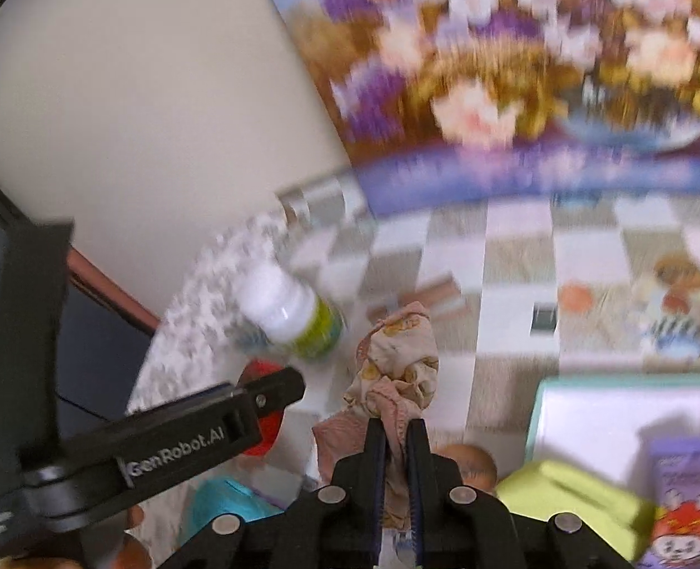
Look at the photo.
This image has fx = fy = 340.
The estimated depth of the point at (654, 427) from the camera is 13.9 cm.
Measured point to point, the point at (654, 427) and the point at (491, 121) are 29.6 cm apart.
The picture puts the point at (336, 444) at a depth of 13.0 cm.
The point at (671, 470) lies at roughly 10.7 cm from the camera.
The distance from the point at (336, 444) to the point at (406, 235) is 28.6 cm.
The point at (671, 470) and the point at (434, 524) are 18.0 cm apart.
